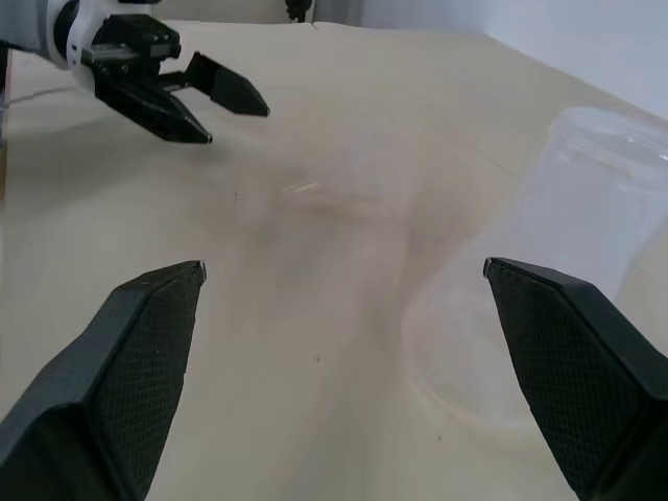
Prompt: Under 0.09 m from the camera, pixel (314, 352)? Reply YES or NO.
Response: NO

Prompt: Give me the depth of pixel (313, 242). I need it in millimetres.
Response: 264

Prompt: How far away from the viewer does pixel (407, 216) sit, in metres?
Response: 0.301

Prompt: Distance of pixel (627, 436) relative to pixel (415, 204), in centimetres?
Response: 26.4

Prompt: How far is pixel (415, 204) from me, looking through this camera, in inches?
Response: 12.4

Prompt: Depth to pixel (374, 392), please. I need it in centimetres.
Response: 19.1

